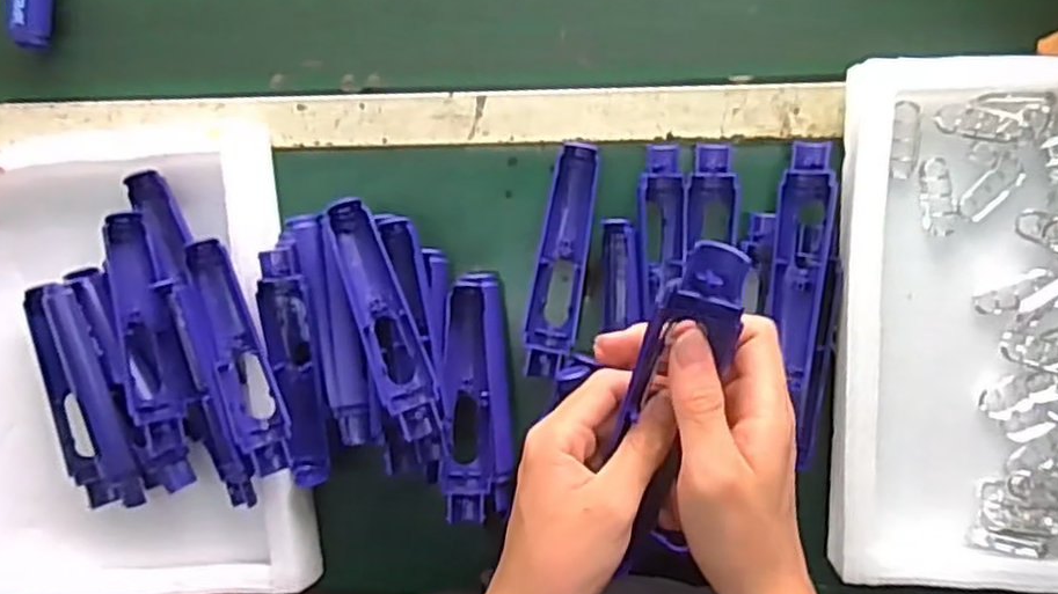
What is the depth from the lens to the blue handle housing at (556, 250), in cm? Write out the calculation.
Edges: (583, 143), (548, 389)
Actual size parallel to the image plane ≈ 18.6 cm
Size in the image = √((583 - 548)² + (389 - 143)²) = 248 px
Focal length ≈ 810 px
Depth = focal length × actual size / size in the image = 810 × 18.6 / 248 = 60.8 cm
